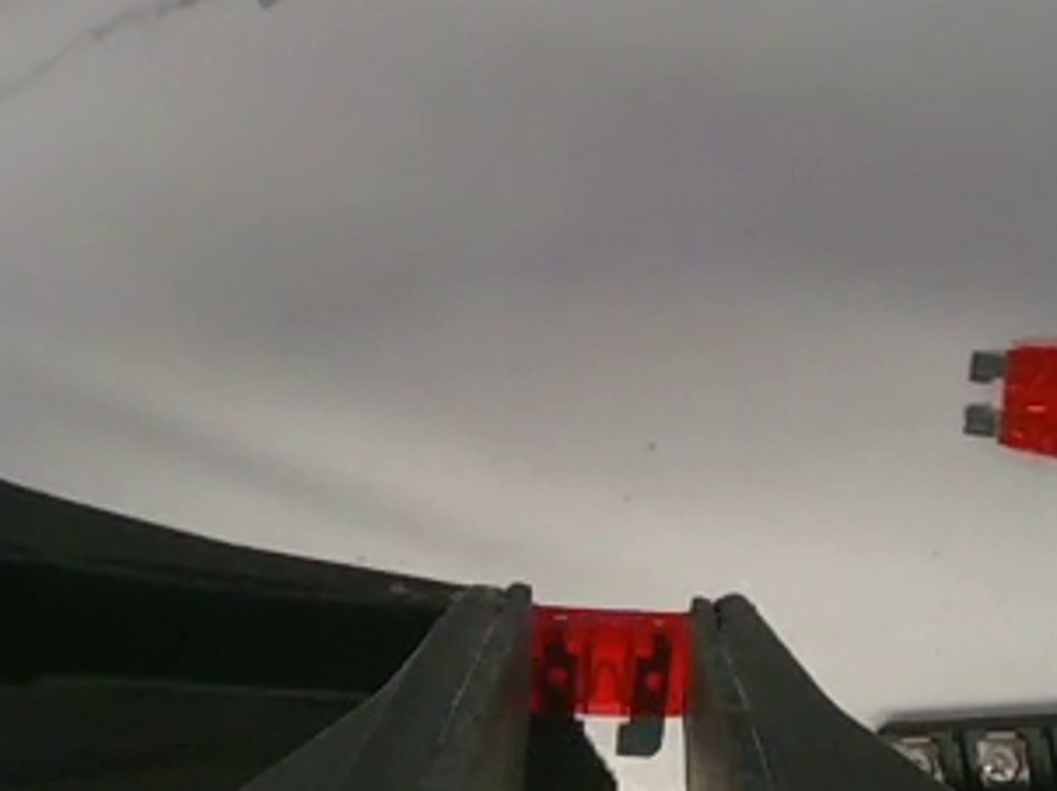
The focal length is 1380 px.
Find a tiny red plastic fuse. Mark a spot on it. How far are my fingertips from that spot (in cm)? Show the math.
Where the fingertips would meet: pixel (580, 623), depth ≈ 14.9 cm
Tiny red plastic fuse: pixel (596, 659), depth ≈ 14.5 cm
Ahead = object depth - fingertip depth = 14.5 - 14.9 = -0.4 cm
Right of the fingertips ≈ 0.2 cm
Down from the fingertips ≈ 0.3 cm
Total distance = sqrt(ahead^2 + right^2 + down^2) = sqrt((-0.4)^2 + 0.2^2 + 0.3^2) = 0.5 cm
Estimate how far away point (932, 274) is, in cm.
24.2
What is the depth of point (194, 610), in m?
0.162
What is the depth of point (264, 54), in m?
0.300
